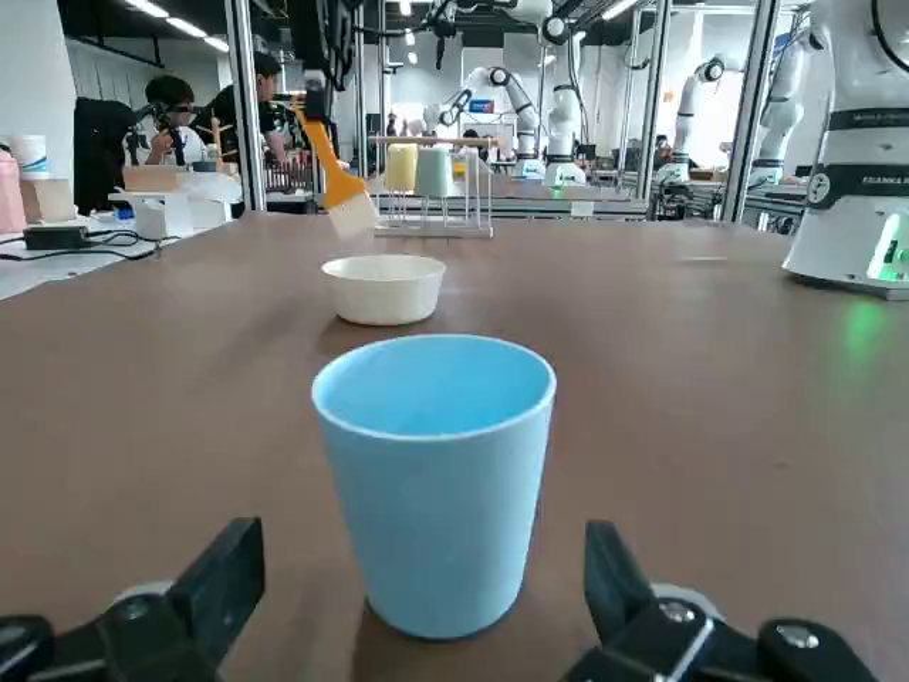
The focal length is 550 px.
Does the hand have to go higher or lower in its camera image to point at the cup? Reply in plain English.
Up in the wrist-cam view.

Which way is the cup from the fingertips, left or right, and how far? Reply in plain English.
0.2 cm right.

